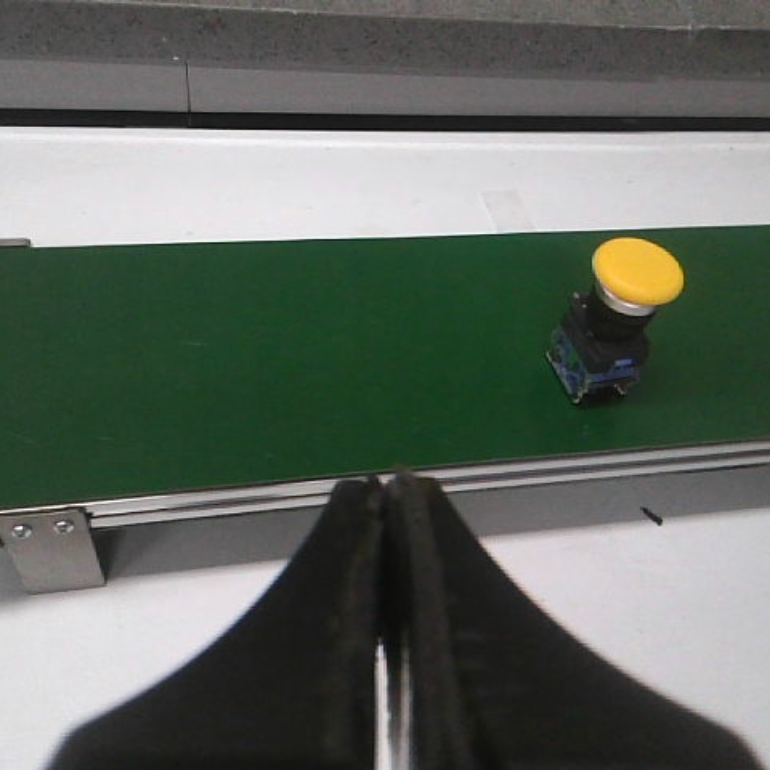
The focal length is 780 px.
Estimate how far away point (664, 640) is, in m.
0.375
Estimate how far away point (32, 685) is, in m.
0.328
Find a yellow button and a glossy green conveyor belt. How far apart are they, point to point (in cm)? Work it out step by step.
Yellow button: at (634, 268), depth ≈ 32.3 cm
Glossy green conveyor belt: at (42, 376), depth ≈ 34.8 cm
Difference across the image ≈ 25.7 cm
Depth difference = 34.8 - 32.3 = 2.5 cm
Total distance = √(difference across the image² + depth difference²) = √(25.7² + 2.5²) = 25.8 cm
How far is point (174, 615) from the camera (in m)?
0.354
